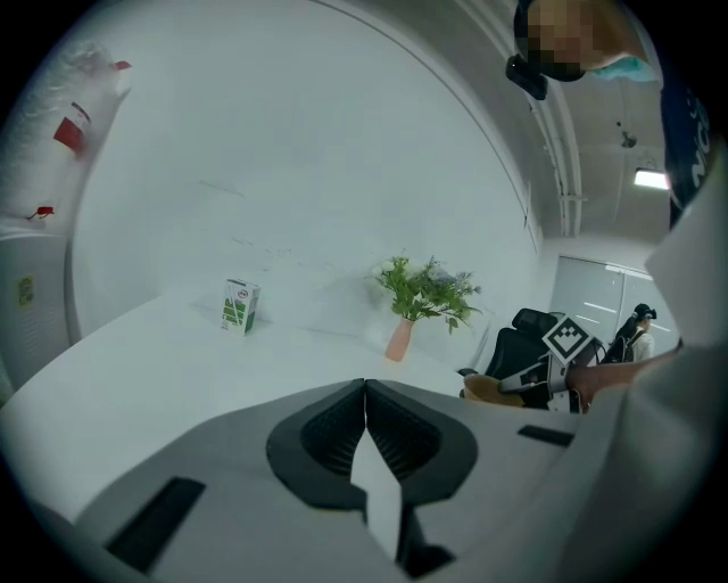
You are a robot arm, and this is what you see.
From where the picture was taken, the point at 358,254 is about 52.6cm away.
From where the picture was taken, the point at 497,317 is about 126.0cm away.
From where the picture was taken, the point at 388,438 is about 7.8cm away.
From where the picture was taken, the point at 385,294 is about 60.8cm away.
